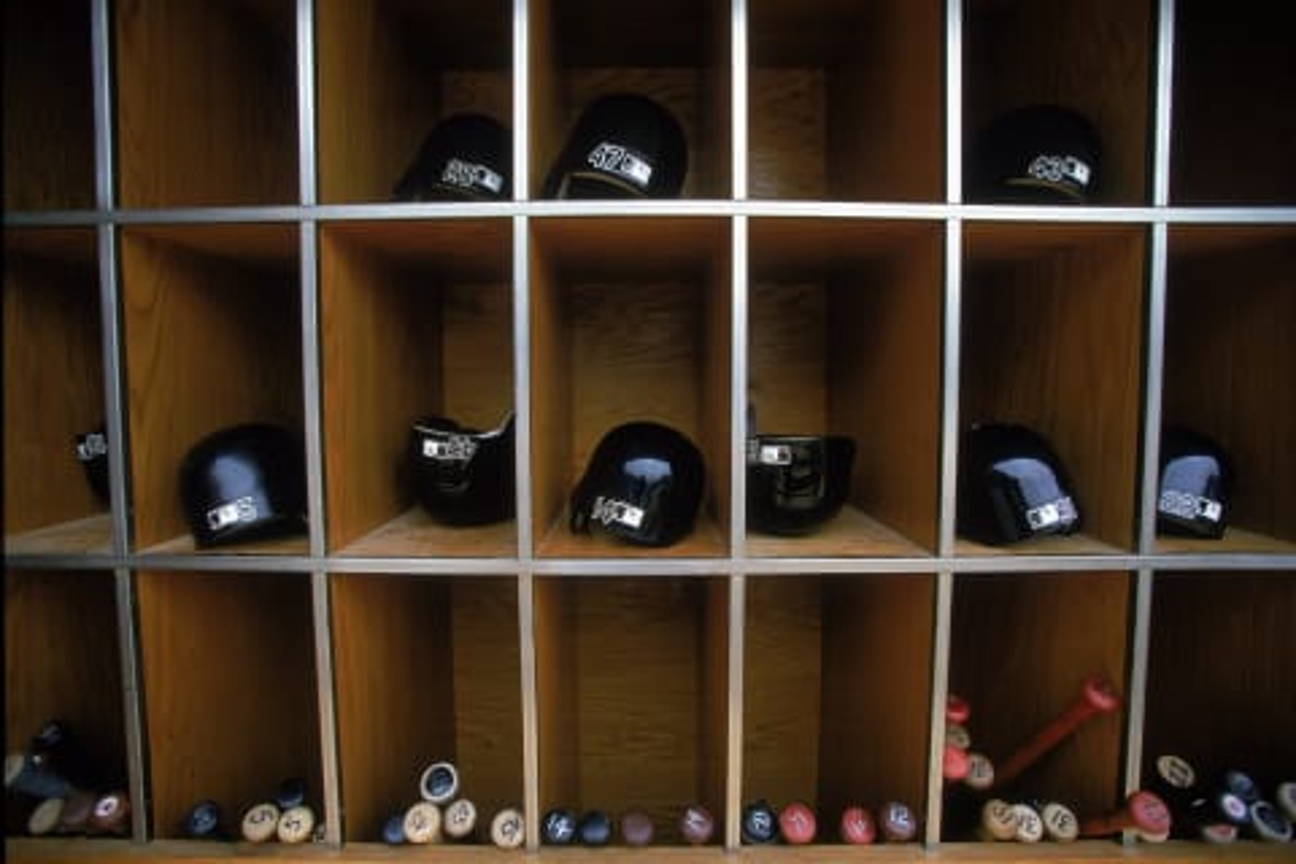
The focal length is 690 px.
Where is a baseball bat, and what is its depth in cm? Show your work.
Location: (1059, 727)
Opposite edges: (994, 784), (1111, 684)
Apparent span = √((1111 − 994)² + (784 − 684)²) = 154 px
Real span ≈ 24.1 cm
Distance from the camera = focal length × real span ÷ apparent span = 690 × 24.1 ÷ 154 = 108.0 cm
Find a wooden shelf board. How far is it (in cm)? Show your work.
Location: (619, 549)
Opposite edges: (538, 546), (724, 544)
Apparent span = √((724 − 538)² + (546 − 544)²) = 186 px
Real span ≈ 30.6 cm
Distance from the camera = focal length × real span ÷ apparent span = 690 × 30.6 ÷ 186 = 113.5 cm
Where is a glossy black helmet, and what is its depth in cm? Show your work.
Location: (622, 152)
Opposite edges: (549, 174), (684, 136)
Apparent span = √((684 − 549)² + (174 − 136)²) = 140 px
Real span ≈ 23.6 cm
Distance from the camera = focal length × real span ÷ apparent span = 690 × 23.6 ÷ 140 = 116.3 cm
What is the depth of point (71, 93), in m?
1.282
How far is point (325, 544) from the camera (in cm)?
105.1
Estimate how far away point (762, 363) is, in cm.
148.4
